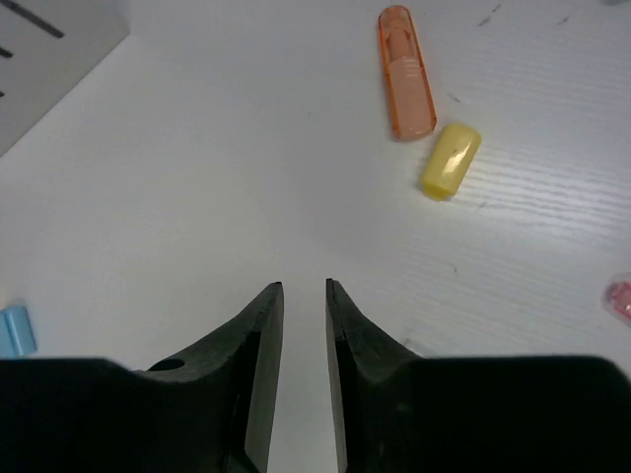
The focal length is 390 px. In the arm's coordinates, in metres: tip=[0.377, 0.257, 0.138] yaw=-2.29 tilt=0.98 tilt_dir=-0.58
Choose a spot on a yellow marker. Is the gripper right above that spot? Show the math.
Yellow marker: pixel (458, 143)
Going straight down, the gripper lands at: (344, 284)
Offset right in the picture: about 0.072 m
Offset up in the picture: about 0.082 m
Picture right, in the arm's axes = (cos(yaw), sin(yaw)) = (cos(-2.29), sin(-2.29)) = (-0.659, -0.752)
Picture up, in the arm's axes = (-sin(yaw), cos(yaw)) = (0.752, -0.659)
Move = offset right * picture right + offset up * picture up = 0.072 * (-0.659, -0.752) + 0.082 * (0.752, -0.659) = (0.014, -0.108) m
New position = tip + move = (0.377, 0.257) + (0.014, -0.108) = (0.391, 0.149) m
Length of the move = sqrt(0.014^2 + (-0.108)^2) = 0.109 m
Lined up (within 0.02 m)? 0.109 >= 0.02, so no
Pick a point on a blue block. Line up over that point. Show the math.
Blue block: pixel (16, 332)
Going straight down, the gripper lands at: (344, 284)
Offset right in the picture: about -0.250 m
Offset up in the picture: about -0.034 m
Picture right, in the arm's axes = (cos(yaw), sin(yaw)) = (cos(-2.29), sin(-2.29)) = (-0.659, -0.752)
Picture up, in the arm's axes = (-sin(yaw), cos(yaw)) = (0.752, -0.659)
Move = offset right * picture right + offset up * picture up = -0.250 * (-0.659, -0.752) + (-0.034) * (0.752, -0.659) = (0.139, 0.210) m
New position = tip + move = (0.377, 0.257) + (0.139, 0.210) = (0.516, 0.467) m
Length of the move = sqrt(0.139^2 + 0.210^2) = 0.252 m
Lined up before the move (within 0.02 m)? 0.252 >= 0.02, so no
